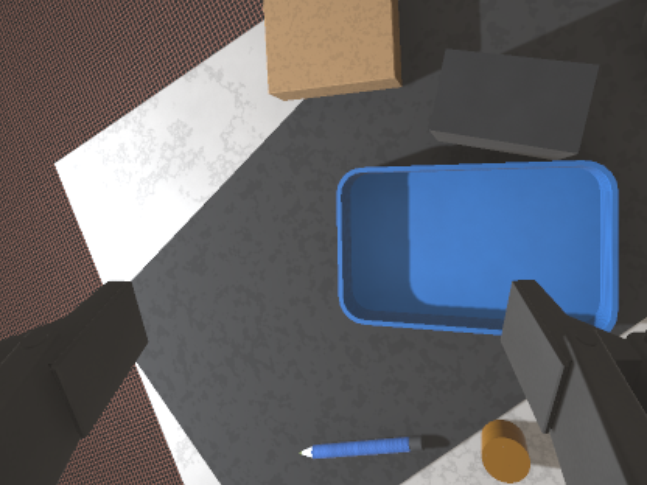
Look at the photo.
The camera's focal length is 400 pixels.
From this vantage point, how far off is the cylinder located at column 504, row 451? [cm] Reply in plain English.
The cylinder located at column 504, row 451 has a depth from the camera of 29.0 cm.
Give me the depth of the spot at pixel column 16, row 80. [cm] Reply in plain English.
The spot at pixel column 16, row 80 sits 172.8 cm from the camera.
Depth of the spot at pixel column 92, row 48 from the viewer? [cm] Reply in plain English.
The spot at pixel column 92, row 48 has a depth from the camera of 156.7 cm.
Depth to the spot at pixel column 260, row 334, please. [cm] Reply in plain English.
As far as I can tell, the spot at pixel column 260, row 334 is 37.9 cm from the camera.
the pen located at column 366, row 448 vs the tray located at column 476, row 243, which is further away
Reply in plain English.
Between the pen located at column 366, row 448 and the tray located at column 476, row 243, the greater distance from the camera belongs to the pen.
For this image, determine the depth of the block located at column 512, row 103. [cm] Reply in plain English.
The range from the camera to the block located at column 512, row 103 is 22.0 cm.
